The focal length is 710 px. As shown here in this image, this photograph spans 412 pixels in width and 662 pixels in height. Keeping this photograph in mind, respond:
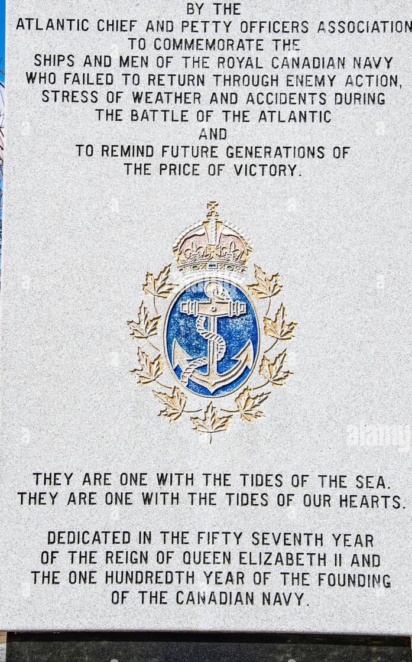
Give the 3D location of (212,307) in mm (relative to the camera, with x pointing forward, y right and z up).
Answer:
(4267, 39, 140)

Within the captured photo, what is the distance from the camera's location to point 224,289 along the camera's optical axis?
168 inches

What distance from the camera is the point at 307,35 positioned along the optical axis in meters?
4.27

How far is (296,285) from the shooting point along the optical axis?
4222mm

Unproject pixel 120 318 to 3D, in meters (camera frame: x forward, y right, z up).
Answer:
(4.22, -0.51, 0.07)

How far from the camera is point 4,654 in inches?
182

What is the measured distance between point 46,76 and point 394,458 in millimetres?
3078

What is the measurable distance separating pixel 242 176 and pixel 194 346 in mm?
1057

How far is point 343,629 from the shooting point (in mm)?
4088

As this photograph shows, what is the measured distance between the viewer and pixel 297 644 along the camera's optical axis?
4.17 metres

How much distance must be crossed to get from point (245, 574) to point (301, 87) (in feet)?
9.46

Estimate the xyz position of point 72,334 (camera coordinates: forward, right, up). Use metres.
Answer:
(4.22, -0.79, -0.02)

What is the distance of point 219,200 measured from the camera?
424cm

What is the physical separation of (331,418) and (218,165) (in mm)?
1635

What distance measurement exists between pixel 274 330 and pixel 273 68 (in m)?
1.59

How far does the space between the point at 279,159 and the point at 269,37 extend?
752 millimetres

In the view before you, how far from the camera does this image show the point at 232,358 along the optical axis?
4233 mm

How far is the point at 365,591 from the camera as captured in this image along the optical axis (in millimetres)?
4110
